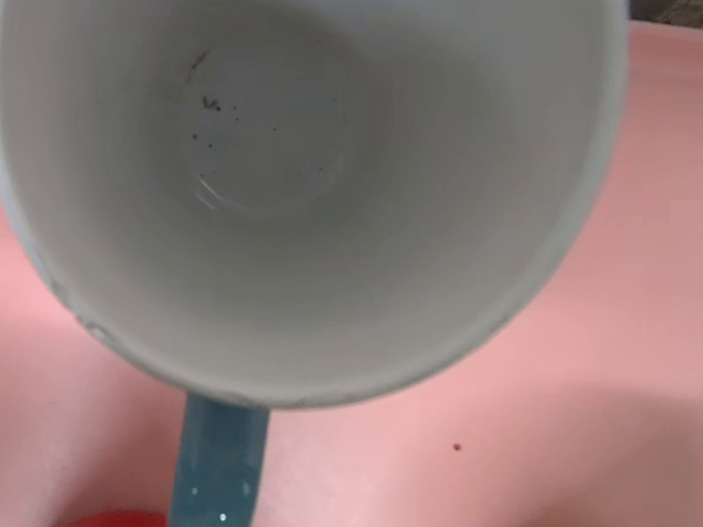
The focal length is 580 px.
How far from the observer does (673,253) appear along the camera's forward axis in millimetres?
203

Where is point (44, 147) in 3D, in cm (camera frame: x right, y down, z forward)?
(-4.3, -1.5, 7.5)

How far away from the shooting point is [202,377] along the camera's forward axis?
0.256 ft

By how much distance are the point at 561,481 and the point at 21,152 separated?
7.51 inches

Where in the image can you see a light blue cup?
[294,72]

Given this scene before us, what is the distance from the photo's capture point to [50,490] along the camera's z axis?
0.18 meters

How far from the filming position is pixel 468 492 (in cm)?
20.2

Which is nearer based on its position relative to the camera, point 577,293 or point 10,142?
point 10,142

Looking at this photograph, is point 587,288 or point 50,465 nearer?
point 50,465

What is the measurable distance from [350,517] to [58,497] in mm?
95

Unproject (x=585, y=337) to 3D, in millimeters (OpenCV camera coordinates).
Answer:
(69, 21, 201)

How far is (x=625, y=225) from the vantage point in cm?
19.8

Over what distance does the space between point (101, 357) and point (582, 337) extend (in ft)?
0.49

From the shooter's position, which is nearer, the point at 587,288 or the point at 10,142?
the point at 10,142

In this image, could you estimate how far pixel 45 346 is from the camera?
0.555ft

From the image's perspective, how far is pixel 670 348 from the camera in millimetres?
207

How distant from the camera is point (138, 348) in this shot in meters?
0.07

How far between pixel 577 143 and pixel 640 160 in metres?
0.13
